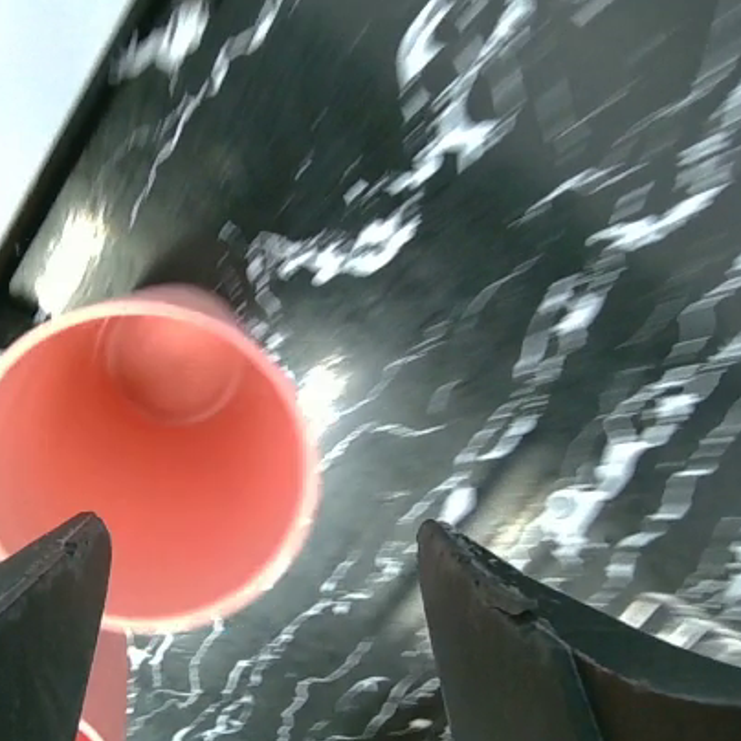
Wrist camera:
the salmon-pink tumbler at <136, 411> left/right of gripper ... left
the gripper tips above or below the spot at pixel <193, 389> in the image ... below
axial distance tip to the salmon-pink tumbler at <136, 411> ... 4.7 in
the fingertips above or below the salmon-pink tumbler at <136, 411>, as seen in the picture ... below
